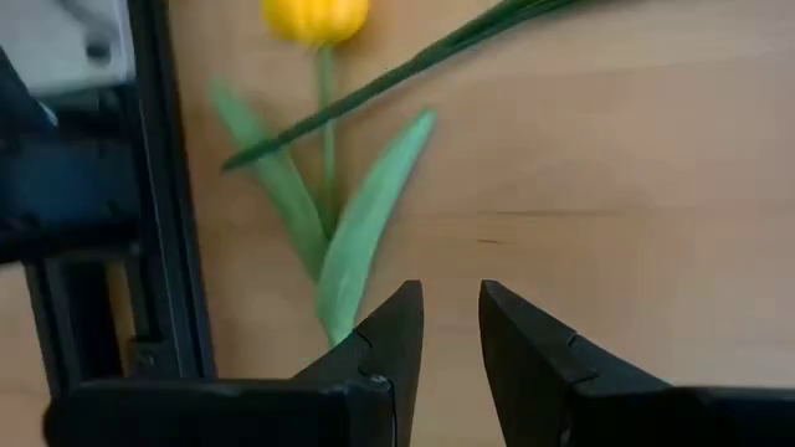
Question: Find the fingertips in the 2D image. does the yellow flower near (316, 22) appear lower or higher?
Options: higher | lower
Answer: higher

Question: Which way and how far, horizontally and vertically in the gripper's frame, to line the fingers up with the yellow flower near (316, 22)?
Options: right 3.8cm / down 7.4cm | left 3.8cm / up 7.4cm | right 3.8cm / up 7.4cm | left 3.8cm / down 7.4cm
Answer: left 3.8cm / up 7.4cm

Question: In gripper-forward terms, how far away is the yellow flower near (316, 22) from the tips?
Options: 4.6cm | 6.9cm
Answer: 4.6cm

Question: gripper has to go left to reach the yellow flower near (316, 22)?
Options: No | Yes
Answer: Yes

